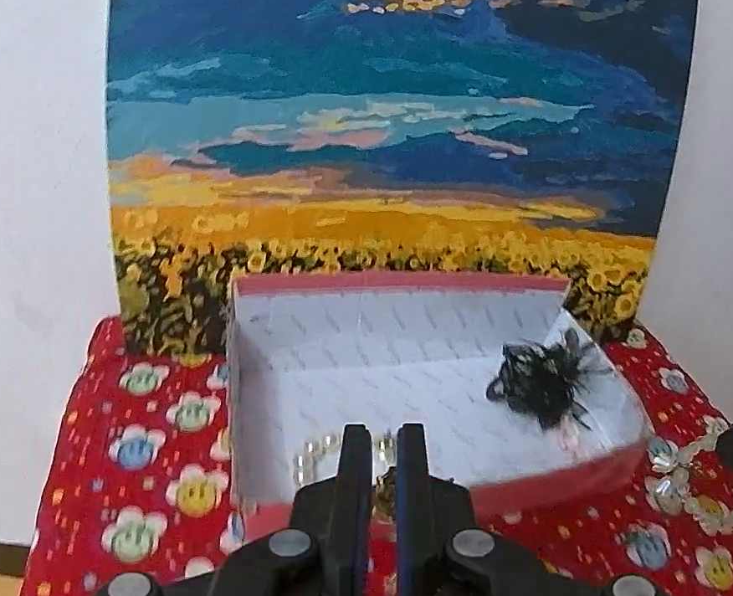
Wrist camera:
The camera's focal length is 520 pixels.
deeper object, pixel (540, 39) vs pixel (23, 417) - Pixel (23, 417)
deeper object, pixel (669, 578) vs pixel (255, 171) - Pixel (255, 171)
range pixel (540, 39) to pixel (429, 215) - 6.7 inches
Euclidean pixel (37, 280)–pixel (669, 578) - 22.5 inches
depth to pixel (207, 260) - 15.1 inches
pixel (37, 280) z distance from camera - 16.3 inches
true distance pixel (23, 417) to pixel (255, 171) - 15.7 inches
